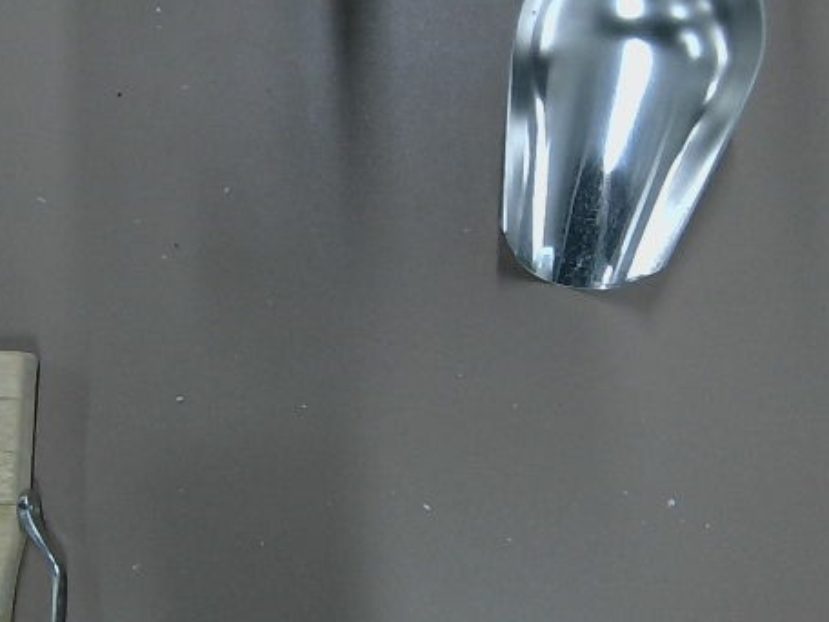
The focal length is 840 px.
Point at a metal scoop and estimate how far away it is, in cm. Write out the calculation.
Location: (639, 30)
Endpoints: (512, 61), (739, 118)
Span in the image = sqrt((739 - 512)^2 + (118 - 61)^2) = 234 px
Actual span ≈ 9.5 cm
Distance from the camera = focal length * actual span / span in the image = 840 * 9.5 / 234 = 34.1 cm
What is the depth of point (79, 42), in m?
0.392
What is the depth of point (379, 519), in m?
0.363
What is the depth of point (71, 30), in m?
0.392
